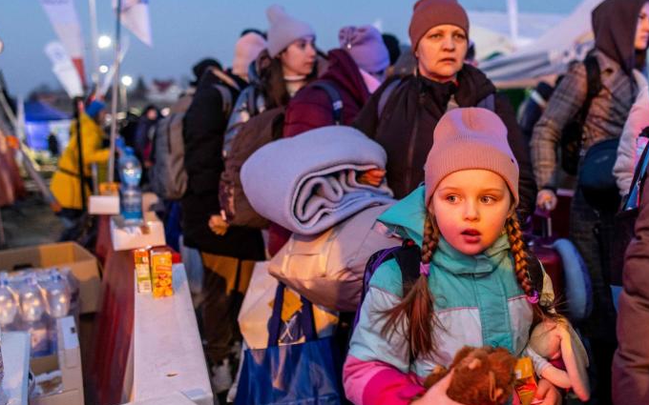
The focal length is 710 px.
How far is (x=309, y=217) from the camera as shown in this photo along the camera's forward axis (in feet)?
10.8

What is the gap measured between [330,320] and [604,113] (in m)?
2.43

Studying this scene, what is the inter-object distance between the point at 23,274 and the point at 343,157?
3265 millimetres

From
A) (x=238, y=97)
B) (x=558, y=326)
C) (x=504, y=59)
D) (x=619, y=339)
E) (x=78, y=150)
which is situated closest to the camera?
(x=619, y=339)

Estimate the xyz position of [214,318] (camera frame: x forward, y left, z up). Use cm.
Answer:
(579, 90, -95)

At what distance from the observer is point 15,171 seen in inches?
796

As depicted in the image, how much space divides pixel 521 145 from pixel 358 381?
5.56ft

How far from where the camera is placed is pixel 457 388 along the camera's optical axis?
6.10ft

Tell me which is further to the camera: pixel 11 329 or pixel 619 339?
pixel 11 329

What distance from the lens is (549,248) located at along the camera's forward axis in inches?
132

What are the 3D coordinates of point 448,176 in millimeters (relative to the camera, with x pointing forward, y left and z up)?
(2221, -386, 80)

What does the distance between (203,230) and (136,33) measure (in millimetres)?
2812

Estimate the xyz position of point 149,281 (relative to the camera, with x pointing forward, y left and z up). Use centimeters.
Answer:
(391, 96, -44)

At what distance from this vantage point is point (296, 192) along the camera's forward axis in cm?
327

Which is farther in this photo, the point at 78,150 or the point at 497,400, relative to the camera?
the point at 78,150

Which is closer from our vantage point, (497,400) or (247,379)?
(497,400)

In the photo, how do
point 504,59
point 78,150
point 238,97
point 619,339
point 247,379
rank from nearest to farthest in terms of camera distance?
point 619,339
point 247,379
point 238,97
point 78,150
point 504,59

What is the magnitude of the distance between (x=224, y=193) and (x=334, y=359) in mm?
1879

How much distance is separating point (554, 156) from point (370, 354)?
3207mm

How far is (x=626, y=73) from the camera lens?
4.69 m

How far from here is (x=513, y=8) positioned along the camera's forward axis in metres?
21.9

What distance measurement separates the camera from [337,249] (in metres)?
3.19

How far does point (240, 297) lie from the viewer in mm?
5885
